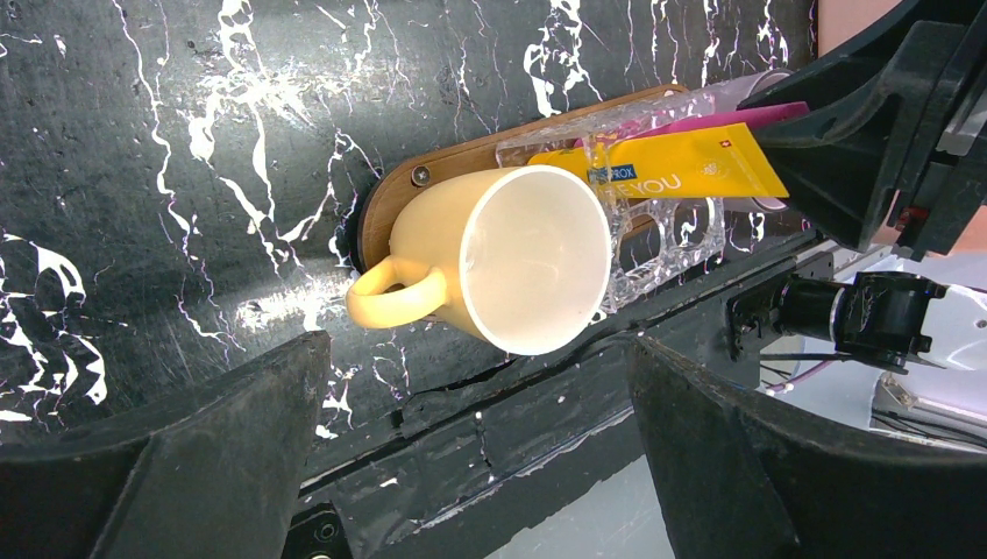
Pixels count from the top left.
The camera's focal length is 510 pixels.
Question: to reach the handle do the jaws go right? Answer yes or no.
Answer: No

Question: How far from the tips of my gripper is the yellow toothpaste tube (mm)?
Answer: Approx. 137 mm

Question: How far does the arm still need to advance before the fingertips are even with the handle (mm)?
Answer: Approx. 32 mm

